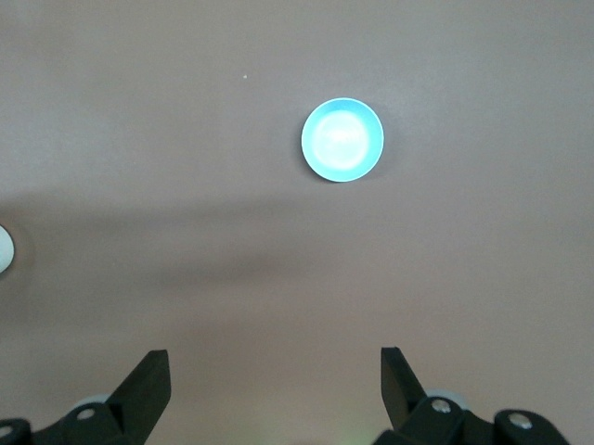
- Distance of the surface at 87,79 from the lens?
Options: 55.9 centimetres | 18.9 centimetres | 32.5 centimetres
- 55.9 centimetres
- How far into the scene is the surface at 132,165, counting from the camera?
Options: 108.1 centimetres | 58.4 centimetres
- 58.4 centimetres
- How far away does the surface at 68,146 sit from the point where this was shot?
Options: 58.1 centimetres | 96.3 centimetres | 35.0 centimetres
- 58.1 centimetres
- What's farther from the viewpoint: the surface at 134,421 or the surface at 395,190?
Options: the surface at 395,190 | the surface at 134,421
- the surface at 395,190
